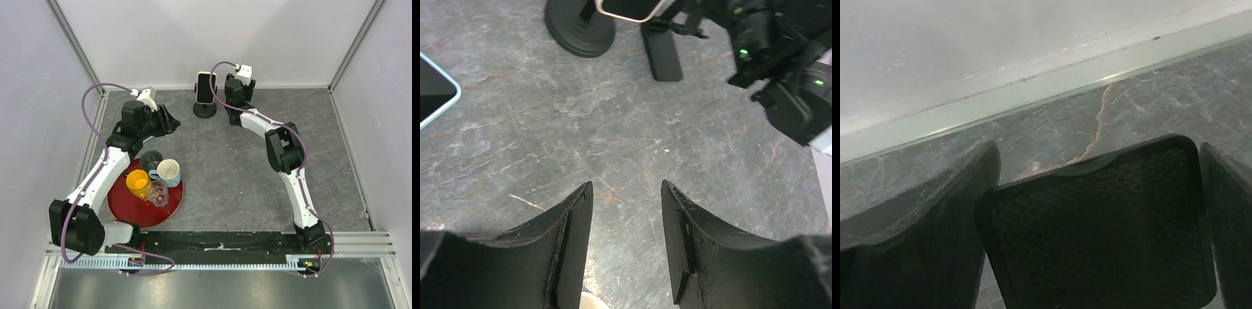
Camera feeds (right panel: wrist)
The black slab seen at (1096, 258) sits 0.035 m from the gripper's fingertips.
